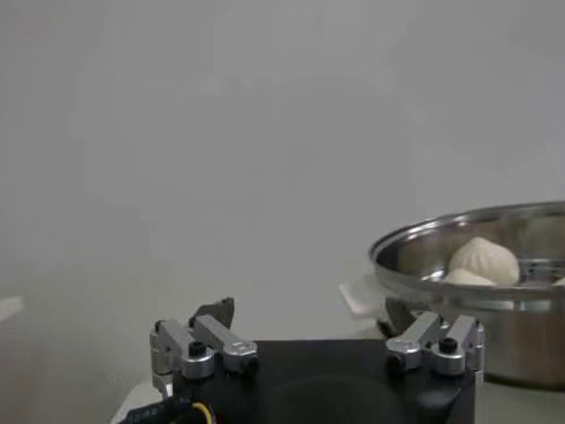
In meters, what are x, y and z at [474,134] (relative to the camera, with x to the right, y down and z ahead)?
(0.333, -0.134, 0.645)

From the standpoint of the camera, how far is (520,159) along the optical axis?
650mm

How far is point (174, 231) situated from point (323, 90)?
0.353m

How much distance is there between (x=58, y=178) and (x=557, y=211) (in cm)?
75.5

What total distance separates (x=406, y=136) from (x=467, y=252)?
0.272 metres

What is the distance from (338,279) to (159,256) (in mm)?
323

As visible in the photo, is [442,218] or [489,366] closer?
[489,366]

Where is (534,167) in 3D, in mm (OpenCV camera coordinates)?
(444, -78, 651)

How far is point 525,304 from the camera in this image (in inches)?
9.65

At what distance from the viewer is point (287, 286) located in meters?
0.681

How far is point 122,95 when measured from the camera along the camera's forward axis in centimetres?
63.9

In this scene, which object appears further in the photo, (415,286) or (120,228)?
(120,228)

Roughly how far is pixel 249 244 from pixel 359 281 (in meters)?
0.317

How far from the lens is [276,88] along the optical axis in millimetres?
637

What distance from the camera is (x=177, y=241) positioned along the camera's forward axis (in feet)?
2.198

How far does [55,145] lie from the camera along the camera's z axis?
2.134 feet

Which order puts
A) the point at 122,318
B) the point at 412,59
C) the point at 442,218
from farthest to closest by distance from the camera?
the point at 122,318 → the point at 412,59 → the point at 442,218

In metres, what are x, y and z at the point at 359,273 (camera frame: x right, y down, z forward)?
(0.139, 0.111, 0.677)

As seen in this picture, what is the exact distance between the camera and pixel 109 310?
0.687 m

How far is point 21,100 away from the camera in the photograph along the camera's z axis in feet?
2.105

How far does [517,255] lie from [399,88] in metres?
0.325

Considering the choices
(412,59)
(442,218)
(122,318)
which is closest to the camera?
(442,218)
